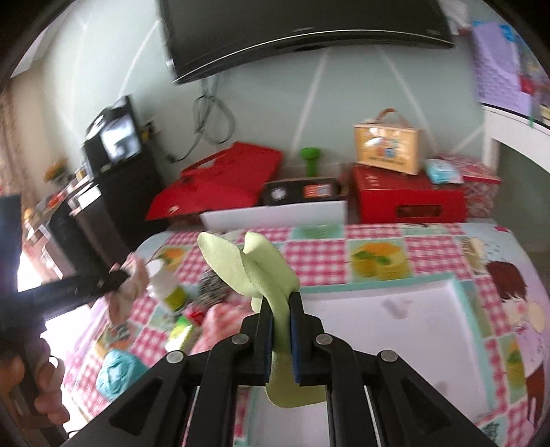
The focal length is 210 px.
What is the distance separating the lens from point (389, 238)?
1.266ft

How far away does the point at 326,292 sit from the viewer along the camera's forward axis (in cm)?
30.3

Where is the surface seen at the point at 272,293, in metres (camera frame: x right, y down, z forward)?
(-0.003, 0.026, 0.107)

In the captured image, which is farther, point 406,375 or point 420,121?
point 420,121

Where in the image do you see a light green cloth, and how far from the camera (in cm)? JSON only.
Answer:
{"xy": [261, 264], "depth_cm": 12.4}

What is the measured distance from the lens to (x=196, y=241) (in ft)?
1.737

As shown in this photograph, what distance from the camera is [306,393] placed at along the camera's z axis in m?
0.098

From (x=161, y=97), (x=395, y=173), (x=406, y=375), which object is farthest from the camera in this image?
(x=161, y=97)

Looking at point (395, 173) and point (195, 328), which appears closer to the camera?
point (195, 328)

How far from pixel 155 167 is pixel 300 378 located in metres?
0.965

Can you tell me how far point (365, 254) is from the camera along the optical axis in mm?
368

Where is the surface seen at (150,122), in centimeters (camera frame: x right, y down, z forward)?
(-59.9, -56.2, 73.5)

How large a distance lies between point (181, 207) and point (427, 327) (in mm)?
727

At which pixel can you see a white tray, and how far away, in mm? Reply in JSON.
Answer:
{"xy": [406, 330], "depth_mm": 233}

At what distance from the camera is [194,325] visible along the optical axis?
0.890 ft

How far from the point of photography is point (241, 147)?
691mm

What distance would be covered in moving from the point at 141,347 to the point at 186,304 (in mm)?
129

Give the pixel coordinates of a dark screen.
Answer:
[303,31]

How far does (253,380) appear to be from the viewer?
63 millimetres

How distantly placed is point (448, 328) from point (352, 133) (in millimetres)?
650
